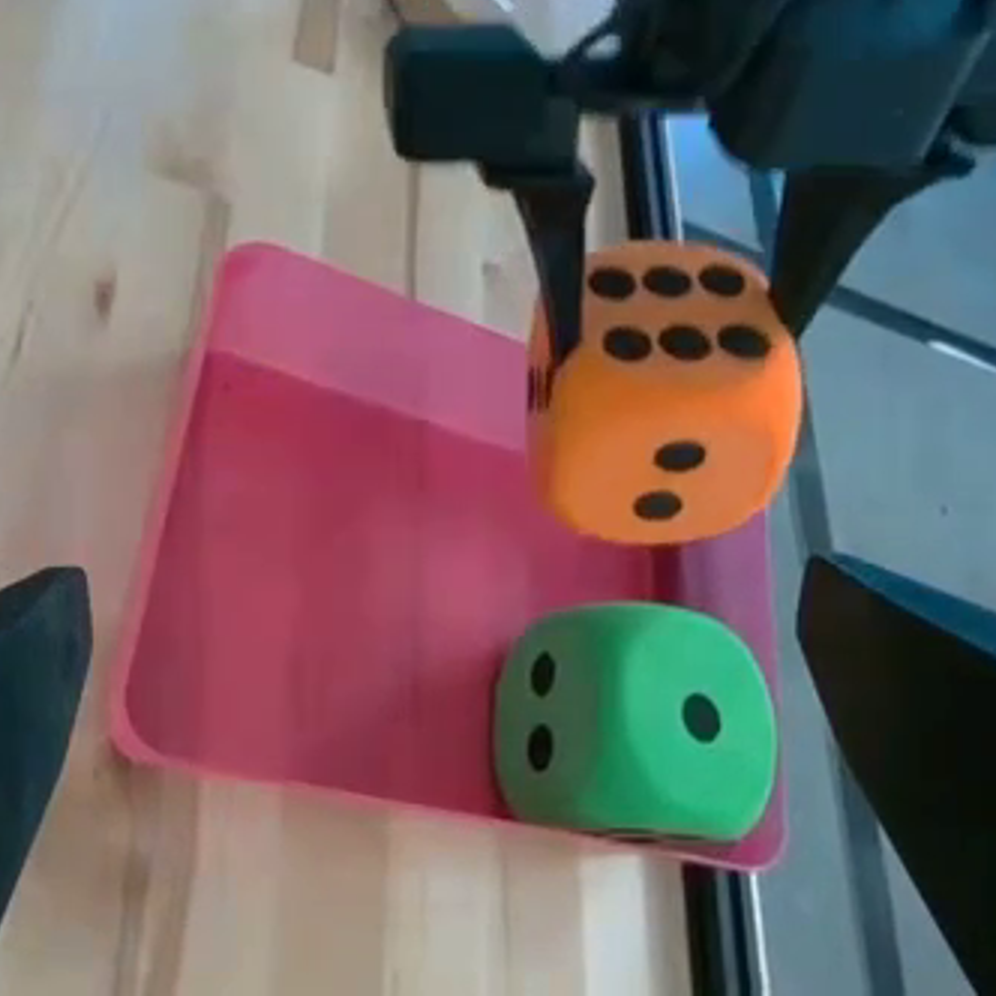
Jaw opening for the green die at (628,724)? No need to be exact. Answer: 105 mm.
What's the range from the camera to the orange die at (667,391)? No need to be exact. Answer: 305 mm.
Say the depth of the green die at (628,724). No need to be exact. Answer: 337 mm.
